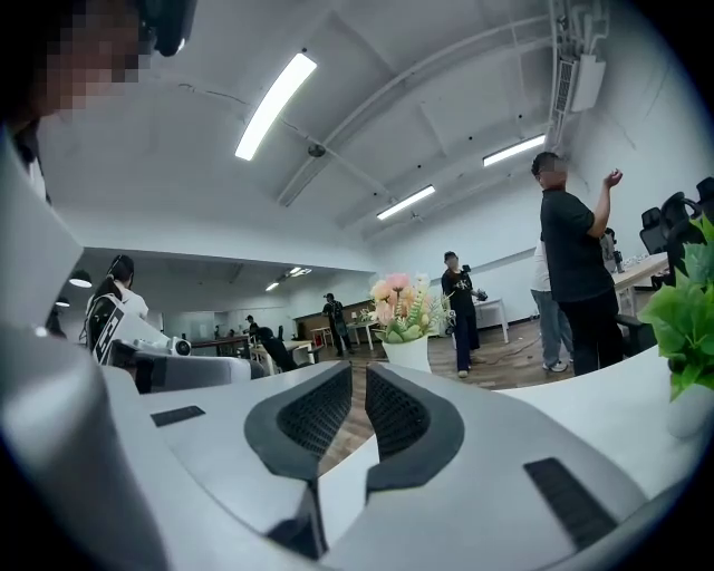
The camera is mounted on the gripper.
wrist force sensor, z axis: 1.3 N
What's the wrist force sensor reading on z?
1.3 N
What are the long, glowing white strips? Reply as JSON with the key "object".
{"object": "ceiling lights"}
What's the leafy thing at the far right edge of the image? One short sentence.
It's a green plant in a white pot.
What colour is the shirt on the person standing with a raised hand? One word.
Black
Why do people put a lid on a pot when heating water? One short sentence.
The lid traps heat so the water boils faster.
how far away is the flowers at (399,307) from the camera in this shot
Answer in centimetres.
28 cm
